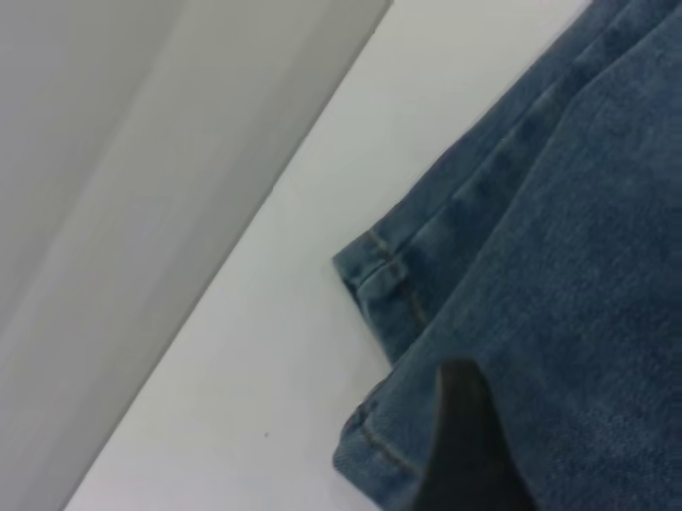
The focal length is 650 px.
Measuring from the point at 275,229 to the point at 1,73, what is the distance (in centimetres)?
11.4

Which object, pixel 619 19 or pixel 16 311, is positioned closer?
pixel 619 19

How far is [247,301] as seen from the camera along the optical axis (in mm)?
278

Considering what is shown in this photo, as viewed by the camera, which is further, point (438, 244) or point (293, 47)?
point (293, 47)

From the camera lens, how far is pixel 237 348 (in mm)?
277

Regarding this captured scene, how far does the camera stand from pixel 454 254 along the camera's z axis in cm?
22.1

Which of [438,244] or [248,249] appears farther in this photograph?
[248,249]

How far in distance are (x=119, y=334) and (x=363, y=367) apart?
0.12m

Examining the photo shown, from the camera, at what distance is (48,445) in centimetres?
31.4

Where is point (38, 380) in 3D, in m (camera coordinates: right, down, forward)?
(-0.147, 0.056, 0.313)

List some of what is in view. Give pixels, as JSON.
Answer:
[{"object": "denim", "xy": [555, 266]}]

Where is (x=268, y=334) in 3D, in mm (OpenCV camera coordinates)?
(-34, 30, 272)

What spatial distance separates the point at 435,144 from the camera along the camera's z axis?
251 millimetres

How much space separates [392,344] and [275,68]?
5.48 inches

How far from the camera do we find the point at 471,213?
221 millimetres

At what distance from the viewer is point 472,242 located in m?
0.22

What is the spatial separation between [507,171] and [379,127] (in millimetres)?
63

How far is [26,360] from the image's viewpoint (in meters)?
0.31
